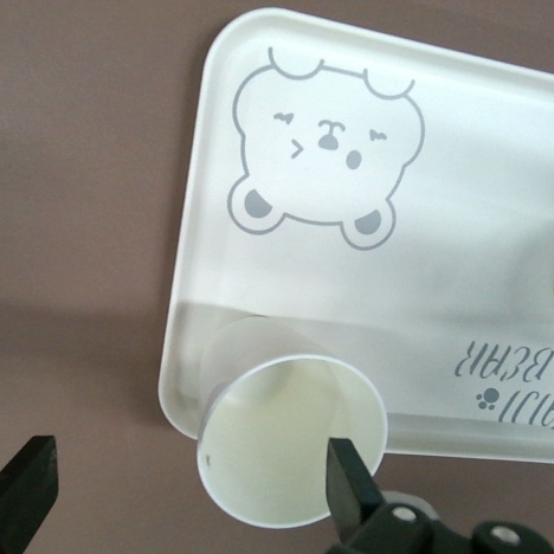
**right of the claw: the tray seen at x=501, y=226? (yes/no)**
yes

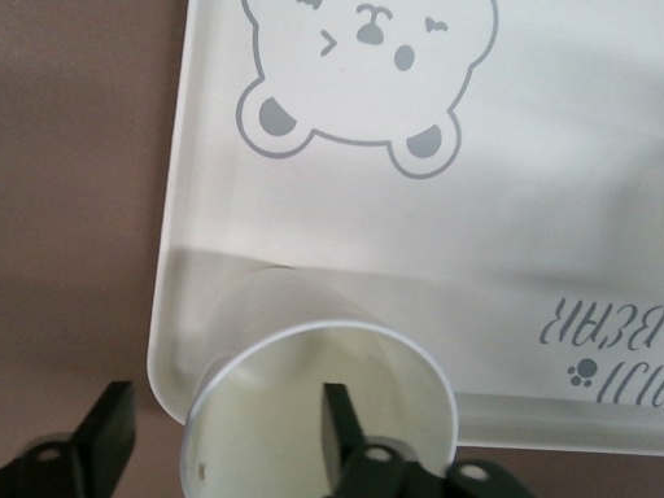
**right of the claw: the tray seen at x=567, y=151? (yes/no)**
yes

